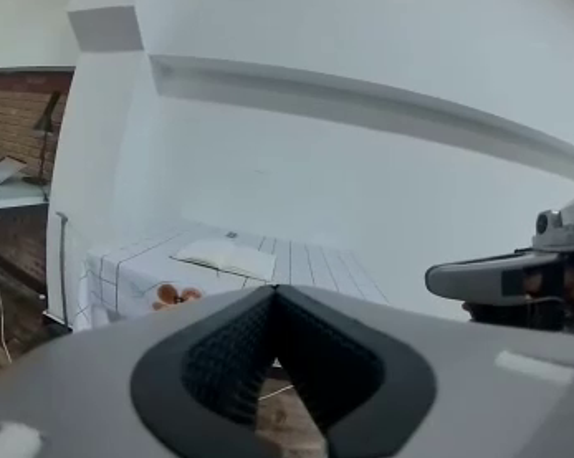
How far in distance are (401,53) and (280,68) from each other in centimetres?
53.5

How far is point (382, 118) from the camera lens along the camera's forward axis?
1052 mm

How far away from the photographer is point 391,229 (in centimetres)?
115.2

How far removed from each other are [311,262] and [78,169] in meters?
1.092

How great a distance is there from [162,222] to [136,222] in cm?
14.2

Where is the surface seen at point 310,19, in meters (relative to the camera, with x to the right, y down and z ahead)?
(0.107, -0.873, 0.809)

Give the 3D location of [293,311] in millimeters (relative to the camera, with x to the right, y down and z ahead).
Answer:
(3, 32, 98)

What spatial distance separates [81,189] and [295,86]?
3.607ft

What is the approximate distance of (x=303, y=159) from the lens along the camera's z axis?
108.8cm

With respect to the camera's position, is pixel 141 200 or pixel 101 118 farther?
pixel 141 200

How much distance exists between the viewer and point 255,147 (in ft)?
3.531

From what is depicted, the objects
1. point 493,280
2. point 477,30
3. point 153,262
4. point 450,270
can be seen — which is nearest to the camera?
point 493,280

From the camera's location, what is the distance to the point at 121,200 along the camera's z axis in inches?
38.74

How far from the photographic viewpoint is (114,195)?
3.052 ft

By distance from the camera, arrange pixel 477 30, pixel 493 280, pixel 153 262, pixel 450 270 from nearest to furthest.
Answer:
pixel 493 280
pixel 450 270
pixel 153 262
pixel 477 30

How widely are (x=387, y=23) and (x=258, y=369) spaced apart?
4.128 feet

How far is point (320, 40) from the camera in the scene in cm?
83.1

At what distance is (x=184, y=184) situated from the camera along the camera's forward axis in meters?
1.108

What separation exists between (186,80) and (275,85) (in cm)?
44.8

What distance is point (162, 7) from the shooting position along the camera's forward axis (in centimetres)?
78.2

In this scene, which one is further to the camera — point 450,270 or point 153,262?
point 153,262

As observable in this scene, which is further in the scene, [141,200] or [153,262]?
[141,200]

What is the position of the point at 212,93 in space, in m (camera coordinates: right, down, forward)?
(-0.355, -0.628, 1.024)
